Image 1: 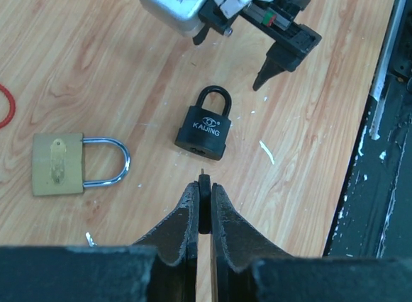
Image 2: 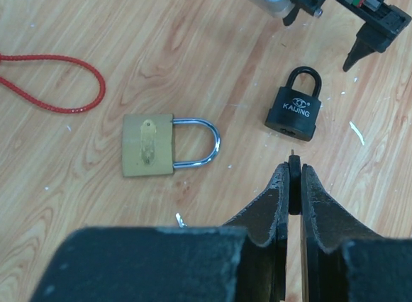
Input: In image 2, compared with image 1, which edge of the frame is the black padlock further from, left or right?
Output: left
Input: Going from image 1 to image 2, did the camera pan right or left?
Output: left
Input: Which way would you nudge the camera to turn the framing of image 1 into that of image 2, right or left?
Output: left
